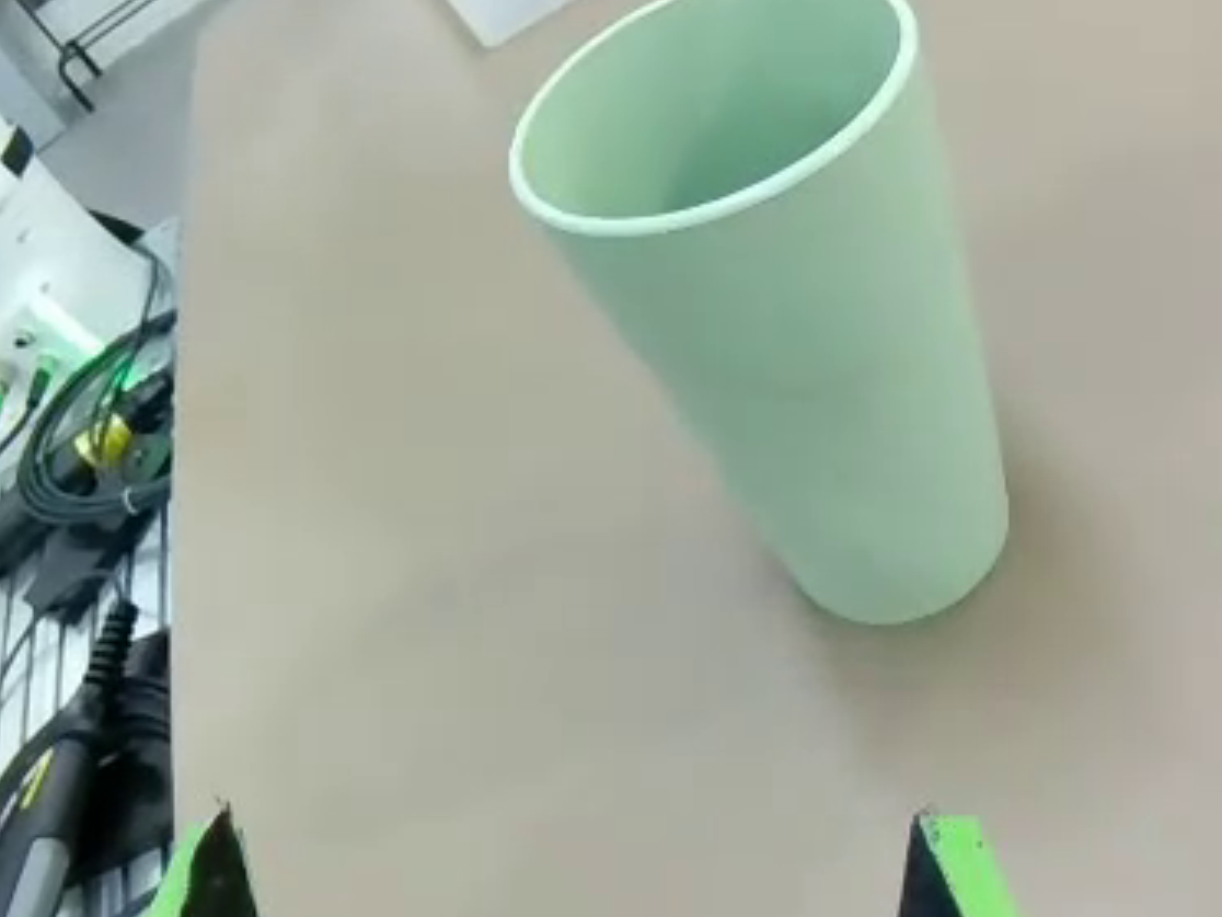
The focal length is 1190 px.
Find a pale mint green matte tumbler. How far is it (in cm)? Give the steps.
Location: (849, 432)
Endpoints: (624, 340), (964, 266)
Apparent size = sqrt((964 - 624)**2 + (340 - 266)**2) = 348 px
Actual size ~ 7.3 cm
Distance = focal length * actual size / apparent size = 1190 * 7.3 / 348 = 25.0 cm
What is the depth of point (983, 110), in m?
0.430
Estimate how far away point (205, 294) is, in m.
0.617
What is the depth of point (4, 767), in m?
0.684
